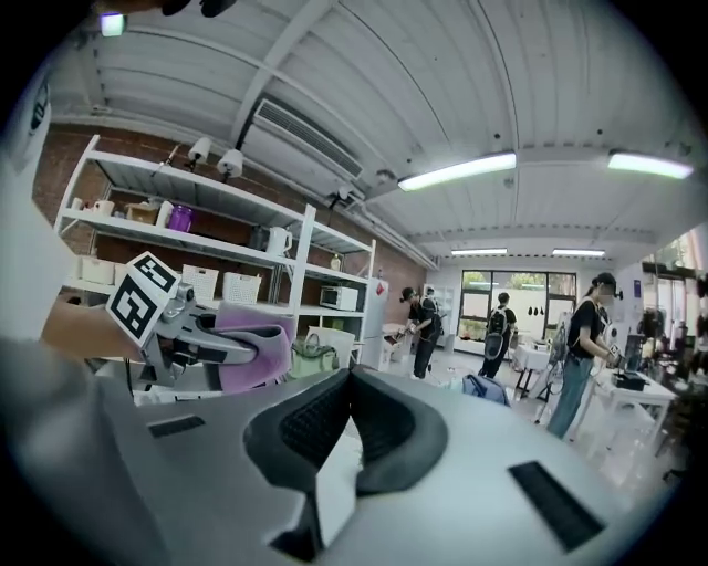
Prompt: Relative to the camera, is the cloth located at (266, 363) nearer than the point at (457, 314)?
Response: yes

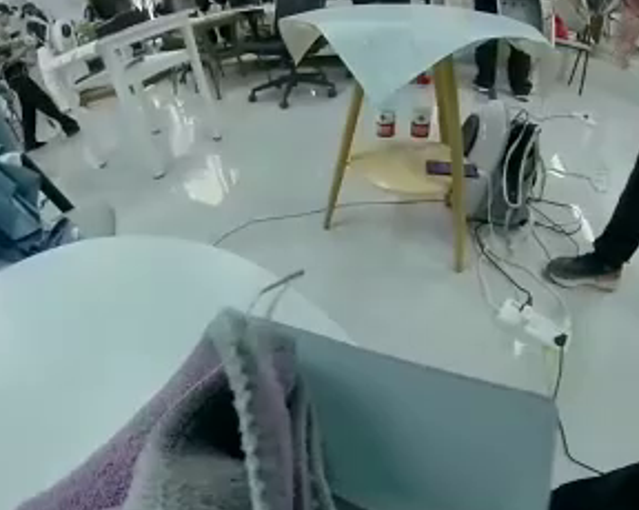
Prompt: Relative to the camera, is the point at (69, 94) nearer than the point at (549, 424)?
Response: no

